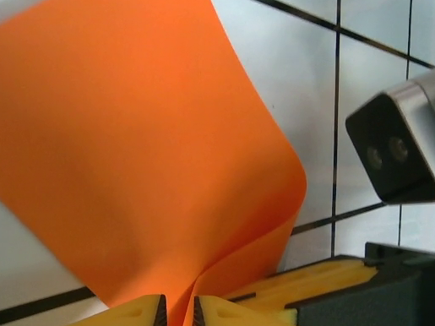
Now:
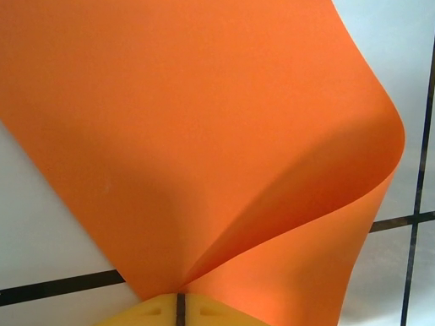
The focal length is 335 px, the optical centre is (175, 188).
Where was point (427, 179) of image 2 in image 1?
[338, 190]
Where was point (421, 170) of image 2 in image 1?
[334, 183]
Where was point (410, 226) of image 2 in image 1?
[329, 226]
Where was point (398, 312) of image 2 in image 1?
hidden
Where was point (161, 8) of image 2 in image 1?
[162, 69]
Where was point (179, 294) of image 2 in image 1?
on the gripper
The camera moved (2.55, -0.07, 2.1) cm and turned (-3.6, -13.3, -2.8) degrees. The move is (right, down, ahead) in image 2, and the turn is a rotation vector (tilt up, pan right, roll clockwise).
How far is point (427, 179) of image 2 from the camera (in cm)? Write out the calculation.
Same point in image 1: (338, 190)
Lens distortion: small
Corrected for the turn = (338, 190) rotated by (3.6, 13.3, 2.8) degrees = (449, 179)
Shift in x = 449 − 427 = 22 px
Pixels from centre = 449 − 175 = 274 px
Depth = (focal length × move right − pixels from centre × move ahead) ÷ shift = (335 × 2.55 − 274 × 2.1) ÷ 22 = (854.25 − 575.4) ÷ 22 = 278.85 ÷ 22 = 12.7 cm
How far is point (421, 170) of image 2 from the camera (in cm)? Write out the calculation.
Same point in image 1: (334, 183)
Lens distortion: small
Corrected for the turn = (334, 183) rotated by (3.6, 13.3, 2.8) degrees = (444, 170)
Shift in x = 444 − 421 = 23 px
Pixels from centre = 444 − 175 = 269 px
Depth = (focal length × move right − pixels from centre × move ahead) ÷ shift = (335 × 2.55 − 269 × 2.1) ÷ 23 = (854.25 − 564.9) ÷ 23 = 289.35 ÷ 23 = 12.6 cm
